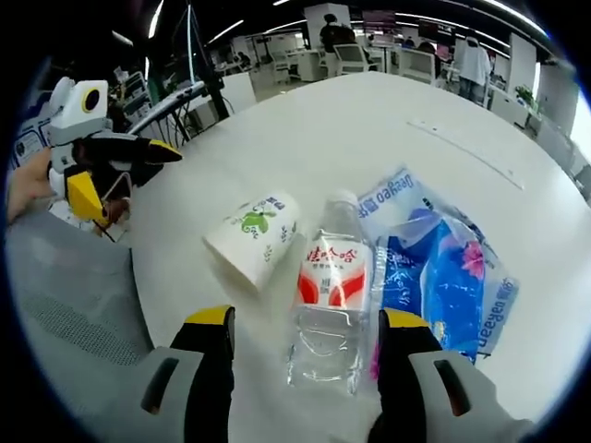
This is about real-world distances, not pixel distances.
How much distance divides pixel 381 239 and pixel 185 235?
243 mm

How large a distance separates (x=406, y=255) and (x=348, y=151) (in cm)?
19.7

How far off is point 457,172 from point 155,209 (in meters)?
0.529

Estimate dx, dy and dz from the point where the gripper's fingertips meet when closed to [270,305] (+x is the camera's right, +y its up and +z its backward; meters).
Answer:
(-0.043, -0.018, -0.037)

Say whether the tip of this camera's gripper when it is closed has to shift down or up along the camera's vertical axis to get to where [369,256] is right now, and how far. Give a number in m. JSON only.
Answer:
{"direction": "up", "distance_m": 0.033}

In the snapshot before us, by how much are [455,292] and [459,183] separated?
0.192 m

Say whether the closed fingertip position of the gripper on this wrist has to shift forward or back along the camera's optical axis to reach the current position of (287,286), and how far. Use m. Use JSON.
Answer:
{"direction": "forward", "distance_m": 0.046}

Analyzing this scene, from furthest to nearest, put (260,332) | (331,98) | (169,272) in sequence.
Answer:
(331,98), (169,272), (260,332)

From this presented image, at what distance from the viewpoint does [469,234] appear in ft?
0.416

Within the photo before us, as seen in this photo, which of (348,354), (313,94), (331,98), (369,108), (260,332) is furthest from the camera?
(313,94)

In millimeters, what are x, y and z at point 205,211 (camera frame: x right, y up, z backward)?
(-142, 18, -252)

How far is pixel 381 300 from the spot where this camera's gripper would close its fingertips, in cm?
5.4

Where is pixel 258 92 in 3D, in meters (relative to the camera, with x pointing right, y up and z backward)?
(-1.006, 2.840, -3.403)

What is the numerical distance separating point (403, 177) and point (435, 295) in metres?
0.144

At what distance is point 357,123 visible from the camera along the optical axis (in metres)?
0.346

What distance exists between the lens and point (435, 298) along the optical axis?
0.355ft

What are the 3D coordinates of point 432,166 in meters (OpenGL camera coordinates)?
(0.198, 0.089, -0.244)

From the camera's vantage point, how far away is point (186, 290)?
0.181m

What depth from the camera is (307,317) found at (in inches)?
4.27

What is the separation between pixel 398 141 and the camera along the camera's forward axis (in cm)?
29.1

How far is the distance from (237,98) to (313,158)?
73.04 inches

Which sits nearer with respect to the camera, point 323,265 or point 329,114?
point 323,265

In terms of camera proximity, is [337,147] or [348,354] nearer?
[348,354]

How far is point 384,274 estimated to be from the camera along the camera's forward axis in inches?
5.90

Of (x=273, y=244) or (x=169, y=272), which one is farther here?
(x=169, y=272)

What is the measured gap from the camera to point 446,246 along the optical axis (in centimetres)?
12.5

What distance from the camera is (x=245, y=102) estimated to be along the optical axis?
1643mm
